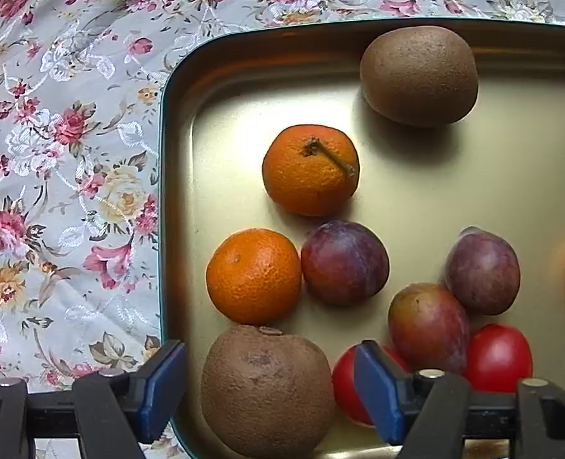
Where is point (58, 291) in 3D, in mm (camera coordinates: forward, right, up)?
(220, -113, -31)

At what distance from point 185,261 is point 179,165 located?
0.158 feet

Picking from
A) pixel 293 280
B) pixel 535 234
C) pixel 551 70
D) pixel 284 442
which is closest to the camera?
pixel 284 442

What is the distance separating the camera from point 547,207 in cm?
22.0

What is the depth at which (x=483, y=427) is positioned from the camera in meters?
0.088

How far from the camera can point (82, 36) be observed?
10.36 inches

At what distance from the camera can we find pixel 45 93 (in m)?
0.255

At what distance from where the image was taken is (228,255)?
0.194 metres

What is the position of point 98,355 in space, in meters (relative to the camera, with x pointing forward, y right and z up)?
(0.210, -0.088, -0.060)

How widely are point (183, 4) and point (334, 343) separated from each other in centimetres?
22.2

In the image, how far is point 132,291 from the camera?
219 millimetres

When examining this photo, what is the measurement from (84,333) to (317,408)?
12.1cm

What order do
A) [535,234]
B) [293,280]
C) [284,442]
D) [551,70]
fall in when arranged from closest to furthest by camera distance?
[284,442]
[293,280]
[535,234]
[551,70]

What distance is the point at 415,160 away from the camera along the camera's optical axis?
0.231 metres

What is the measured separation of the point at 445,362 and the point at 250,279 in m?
0.085

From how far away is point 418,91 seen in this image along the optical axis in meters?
0.203

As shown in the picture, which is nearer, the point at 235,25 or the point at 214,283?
the point at 214,283

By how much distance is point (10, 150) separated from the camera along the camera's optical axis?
0.803 feet

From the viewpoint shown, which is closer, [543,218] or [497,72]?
[543,218]

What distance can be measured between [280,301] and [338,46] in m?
0.136

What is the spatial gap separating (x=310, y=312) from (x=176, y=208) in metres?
0.078

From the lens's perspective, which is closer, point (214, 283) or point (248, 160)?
point (214, 283)

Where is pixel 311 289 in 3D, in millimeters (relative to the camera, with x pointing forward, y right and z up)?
(200, 12, -25)
